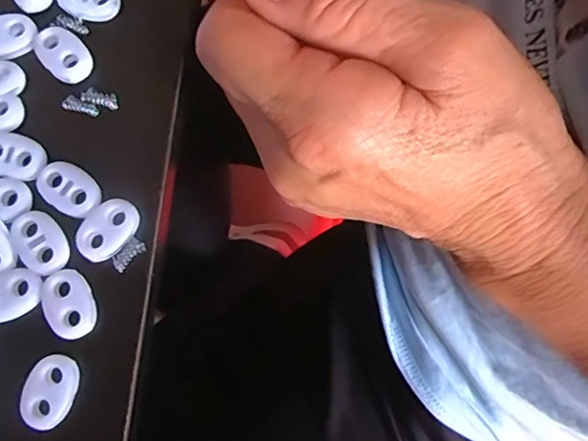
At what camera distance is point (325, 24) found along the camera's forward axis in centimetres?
13.9

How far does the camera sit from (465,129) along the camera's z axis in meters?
0.142

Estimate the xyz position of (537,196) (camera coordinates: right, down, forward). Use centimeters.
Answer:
(6.8, -0.7, 15.6)

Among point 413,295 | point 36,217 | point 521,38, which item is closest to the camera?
point 36,217

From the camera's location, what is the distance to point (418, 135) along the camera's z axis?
0.140m

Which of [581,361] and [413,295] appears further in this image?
[413,295]

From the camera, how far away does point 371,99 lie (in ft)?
0.445

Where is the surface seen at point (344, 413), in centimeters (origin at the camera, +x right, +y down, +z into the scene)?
(3.1, 11.9, 33.9)

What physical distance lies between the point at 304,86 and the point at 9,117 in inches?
4.44

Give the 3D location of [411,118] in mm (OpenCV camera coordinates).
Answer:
(29, -25, 138)

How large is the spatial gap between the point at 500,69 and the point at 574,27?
10.7 cm

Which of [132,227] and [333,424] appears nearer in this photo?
[132,227]

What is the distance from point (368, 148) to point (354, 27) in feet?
0.099

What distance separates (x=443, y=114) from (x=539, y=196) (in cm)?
4.2

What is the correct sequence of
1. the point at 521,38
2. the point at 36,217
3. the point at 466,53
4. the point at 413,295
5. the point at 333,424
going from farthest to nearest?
1. the point at 333,424
2. the point at 413,295
3. the point at 521,38
4. the point at 36,217
5. the point at 466,53

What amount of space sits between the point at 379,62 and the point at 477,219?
2.14 inches

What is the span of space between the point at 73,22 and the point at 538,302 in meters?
0.186

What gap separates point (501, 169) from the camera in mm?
150

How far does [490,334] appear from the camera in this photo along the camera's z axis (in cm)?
26.6

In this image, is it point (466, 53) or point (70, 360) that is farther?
point (70, 360)

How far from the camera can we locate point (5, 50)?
0.625ft

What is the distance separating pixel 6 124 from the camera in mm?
186

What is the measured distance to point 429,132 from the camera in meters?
0.140
